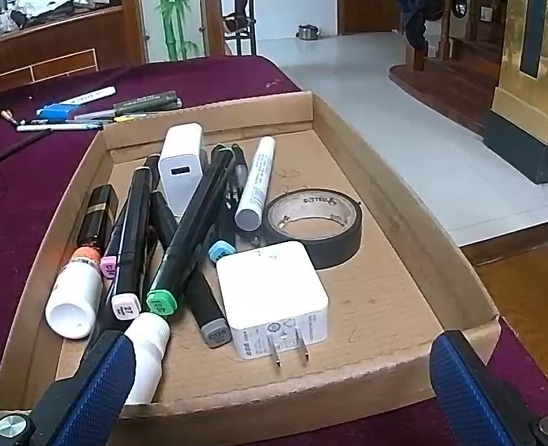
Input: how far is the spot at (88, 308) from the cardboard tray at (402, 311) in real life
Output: approximately 154 millimetres
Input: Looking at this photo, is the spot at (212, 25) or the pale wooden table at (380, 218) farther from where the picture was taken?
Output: The camera can't see the pale wooden table from here.
